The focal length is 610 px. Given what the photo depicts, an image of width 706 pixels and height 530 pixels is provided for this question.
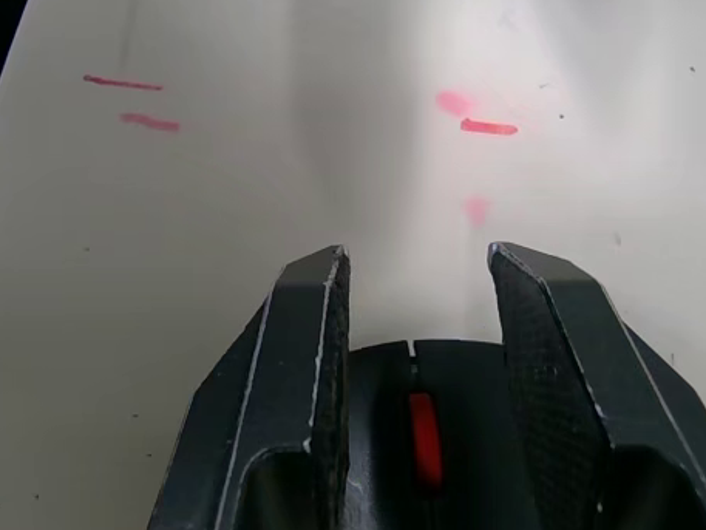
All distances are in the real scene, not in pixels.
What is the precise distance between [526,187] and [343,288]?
74 millimetres

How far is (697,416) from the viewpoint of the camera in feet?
0.204

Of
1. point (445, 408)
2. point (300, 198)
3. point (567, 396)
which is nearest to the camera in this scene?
point (567, 396)

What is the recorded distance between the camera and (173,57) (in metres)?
0.158

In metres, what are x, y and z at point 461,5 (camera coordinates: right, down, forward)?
(0.029, -0.071, 0.160)

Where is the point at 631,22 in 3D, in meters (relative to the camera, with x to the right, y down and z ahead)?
(0.075, -0.065, 0.158)

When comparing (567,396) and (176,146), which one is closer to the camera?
(567,396)

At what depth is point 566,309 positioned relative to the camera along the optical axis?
0.071 metres

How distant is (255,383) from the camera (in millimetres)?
66

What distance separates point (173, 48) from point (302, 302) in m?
0.113

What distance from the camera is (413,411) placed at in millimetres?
103

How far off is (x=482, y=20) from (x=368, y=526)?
0.418ft

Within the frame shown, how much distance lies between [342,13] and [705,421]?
0.444ft

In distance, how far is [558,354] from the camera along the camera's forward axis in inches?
2.72

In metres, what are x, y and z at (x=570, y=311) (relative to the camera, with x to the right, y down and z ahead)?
(0.025, 0.005, 0.071)

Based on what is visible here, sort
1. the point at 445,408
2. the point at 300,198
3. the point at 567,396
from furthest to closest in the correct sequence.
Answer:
the point at 300,198 → the point at 445,408 → the point at 567,396

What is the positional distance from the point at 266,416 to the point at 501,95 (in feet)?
0.386

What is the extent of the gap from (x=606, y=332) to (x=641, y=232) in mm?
86

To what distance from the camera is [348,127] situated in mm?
151

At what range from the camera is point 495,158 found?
0.486 ft

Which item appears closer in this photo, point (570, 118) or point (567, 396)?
point (567, 396)

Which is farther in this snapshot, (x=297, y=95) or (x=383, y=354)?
(x=297, y=95)

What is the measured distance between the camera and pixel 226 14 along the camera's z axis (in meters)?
0.161
